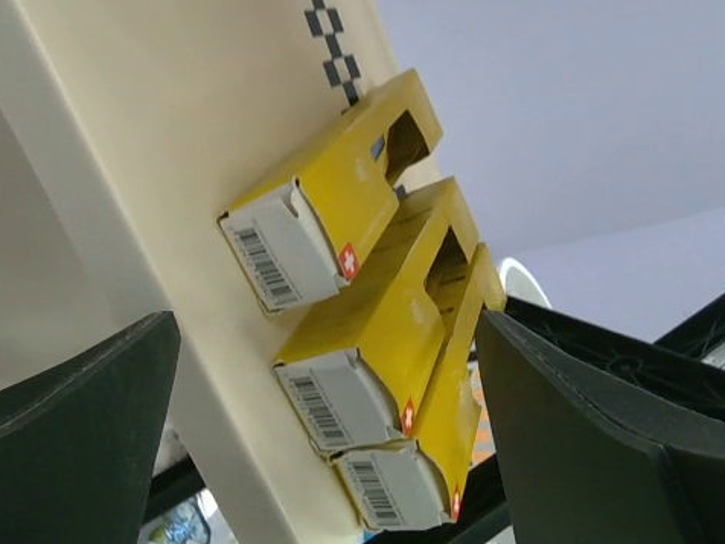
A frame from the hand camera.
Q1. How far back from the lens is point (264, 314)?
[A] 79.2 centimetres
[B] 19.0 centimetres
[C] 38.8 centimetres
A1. [B] 19.0 centimetres

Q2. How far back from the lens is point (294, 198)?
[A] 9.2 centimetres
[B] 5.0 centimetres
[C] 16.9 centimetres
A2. [C] 16.9 centimetres

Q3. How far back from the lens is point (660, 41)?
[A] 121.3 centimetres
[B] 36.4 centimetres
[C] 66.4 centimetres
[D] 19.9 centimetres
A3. [C] 66.4 centimetres

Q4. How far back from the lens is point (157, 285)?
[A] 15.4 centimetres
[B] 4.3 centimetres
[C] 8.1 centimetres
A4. [A] 15.4 centimetres

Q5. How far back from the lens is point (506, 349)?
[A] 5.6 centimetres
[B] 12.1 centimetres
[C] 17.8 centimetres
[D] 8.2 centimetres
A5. [B] 12.1 centimetres

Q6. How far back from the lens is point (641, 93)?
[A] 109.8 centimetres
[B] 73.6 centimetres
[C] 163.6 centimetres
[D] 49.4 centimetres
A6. [B] 73.6 centimetres

